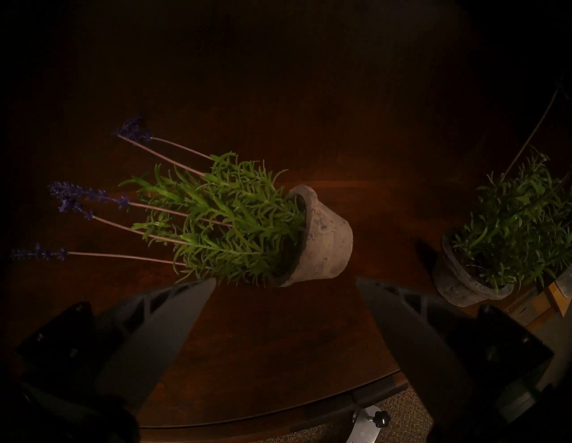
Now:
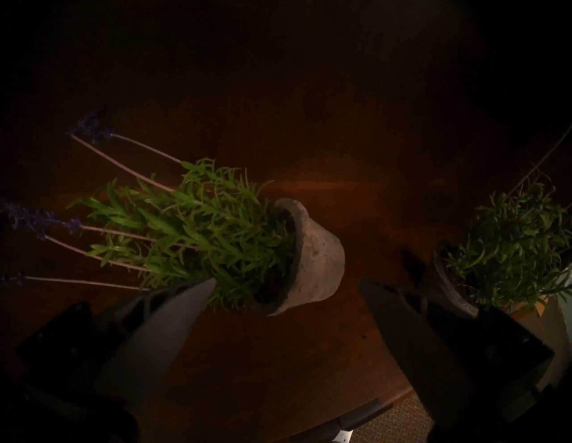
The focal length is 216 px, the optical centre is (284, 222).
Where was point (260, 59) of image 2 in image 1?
[274, 71]
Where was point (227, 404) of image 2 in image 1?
[245, 369]
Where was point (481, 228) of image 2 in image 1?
[483, 207]
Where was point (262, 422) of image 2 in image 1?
[277, 388]
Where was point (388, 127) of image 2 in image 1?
[395, 126]
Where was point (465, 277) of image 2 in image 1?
[474, 258]
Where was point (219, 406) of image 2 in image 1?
[238, 371]
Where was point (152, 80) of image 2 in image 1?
[185, 92]
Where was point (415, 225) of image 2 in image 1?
[429, 219]
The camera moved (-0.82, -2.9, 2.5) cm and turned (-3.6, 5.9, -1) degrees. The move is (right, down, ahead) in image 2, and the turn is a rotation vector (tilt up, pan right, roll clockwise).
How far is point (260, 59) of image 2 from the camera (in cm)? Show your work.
In image 1: (274, 71)
Lens distortion: too large to triangulate
Depth ≈ 18.8 cm
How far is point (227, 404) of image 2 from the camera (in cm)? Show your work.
In image 1: (245, 369)
Lens distortion: too large to triangulate
Depth ≈ 14.7 cm
